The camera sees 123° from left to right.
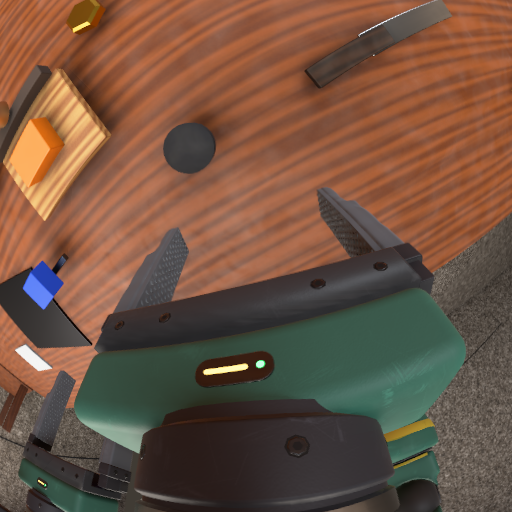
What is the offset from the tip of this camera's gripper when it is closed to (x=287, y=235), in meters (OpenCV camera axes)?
(0.049, -0.002, 0.150)

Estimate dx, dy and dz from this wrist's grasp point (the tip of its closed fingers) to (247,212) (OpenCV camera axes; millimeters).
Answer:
(-6, -30, 129)

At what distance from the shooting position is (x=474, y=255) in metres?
1.434

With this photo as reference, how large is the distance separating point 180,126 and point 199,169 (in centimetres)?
5.1

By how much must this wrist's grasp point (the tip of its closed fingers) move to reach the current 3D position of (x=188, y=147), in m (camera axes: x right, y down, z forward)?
(-0.064, -0.084, 0.038)

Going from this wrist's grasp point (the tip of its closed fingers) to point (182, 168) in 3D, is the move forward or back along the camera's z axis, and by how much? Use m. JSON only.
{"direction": "forward", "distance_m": 0.051}

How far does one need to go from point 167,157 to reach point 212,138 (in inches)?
2.05

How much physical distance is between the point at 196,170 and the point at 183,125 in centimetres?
5.1

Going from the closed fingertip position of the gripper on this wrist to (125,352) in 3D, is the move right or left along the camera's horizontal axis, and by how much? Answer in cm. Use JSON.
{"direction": "left", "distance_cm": 3.6}

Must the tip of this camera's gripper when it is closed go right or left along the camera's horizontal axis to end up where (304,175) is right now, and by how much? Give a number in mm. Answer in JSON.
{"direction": "right", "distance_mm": 67}

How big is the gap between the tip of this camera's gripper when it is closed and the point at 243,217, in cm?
13.5

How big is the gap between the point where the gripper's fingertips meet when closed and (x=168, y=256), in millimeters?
67

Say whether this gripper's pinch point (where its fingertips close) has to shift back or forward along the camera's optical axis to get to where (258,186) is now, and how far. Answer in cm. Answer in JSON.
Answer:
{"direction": "forward", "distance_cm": 11.1}

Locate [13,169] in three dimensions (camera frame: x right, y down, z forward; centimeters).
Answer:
(-35.1, -12.5, 20.1)

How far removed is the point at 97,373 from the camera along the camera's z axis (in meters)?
0.056

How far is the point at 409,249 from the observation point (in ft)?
0.271

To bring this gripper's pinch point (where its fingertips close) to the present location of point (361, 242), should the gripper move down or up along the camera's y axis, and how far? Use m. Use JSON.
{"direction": "down", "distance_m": 0.021}

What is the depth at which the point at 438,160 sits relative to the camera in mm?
271

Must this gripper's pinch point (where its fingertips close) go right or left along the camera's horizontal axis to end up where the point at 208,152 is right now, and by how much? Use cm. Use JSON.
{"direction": "left", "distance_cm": 4.4}

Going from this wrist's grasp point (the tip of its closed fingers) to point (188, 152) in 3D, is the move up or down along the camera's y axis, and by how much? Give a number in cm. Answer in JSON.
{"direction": "up", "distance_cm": 8.0}
